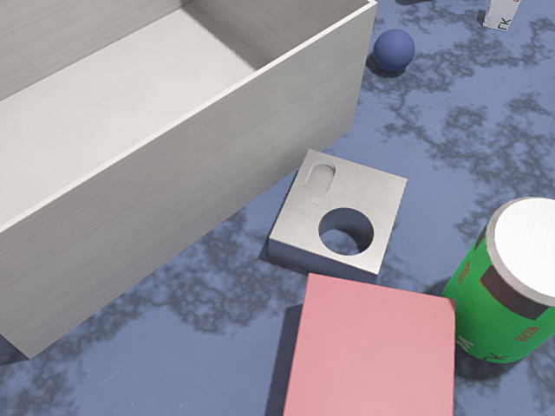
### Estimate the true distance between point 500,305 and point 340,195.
14.8 cm.

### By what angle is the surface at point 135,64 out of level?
0 deg.

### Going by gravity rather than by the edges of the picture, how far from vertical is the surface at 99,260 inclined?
0 deg.

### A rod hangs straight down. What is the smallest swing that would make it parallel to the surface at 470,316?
0 deg.

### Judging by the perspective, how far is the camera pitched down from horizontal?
57 deg.

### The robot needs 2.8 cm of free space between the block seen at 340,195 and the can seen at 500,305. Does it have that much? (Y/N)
Y.

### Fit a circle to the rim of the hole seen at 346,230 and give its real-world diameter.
4.2 cm.

